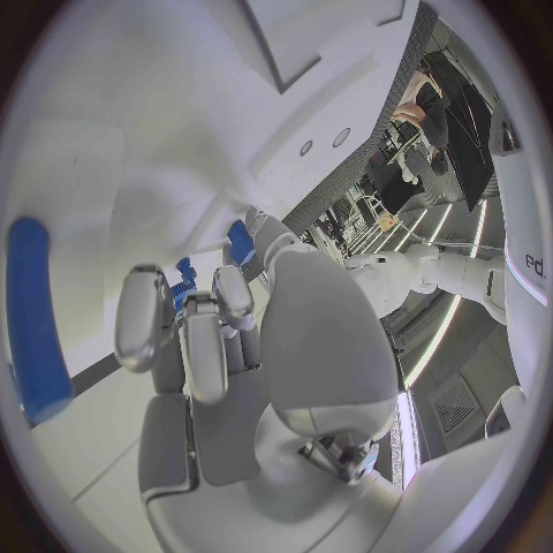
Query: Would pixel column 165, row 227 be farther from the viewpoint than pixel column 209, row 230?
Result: No.
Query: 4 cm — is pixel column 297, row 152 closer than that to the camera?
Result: No.
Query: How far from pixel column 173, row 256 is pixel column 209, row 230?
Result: 3.3 cm.
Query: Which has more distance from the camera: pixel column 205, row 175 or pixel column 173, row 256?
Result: Pixel column 173, row 256.
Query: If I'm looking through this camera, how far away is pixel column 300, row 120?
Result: 7.7 cm.
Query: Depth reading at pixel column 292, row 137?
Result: 8.4 cm.
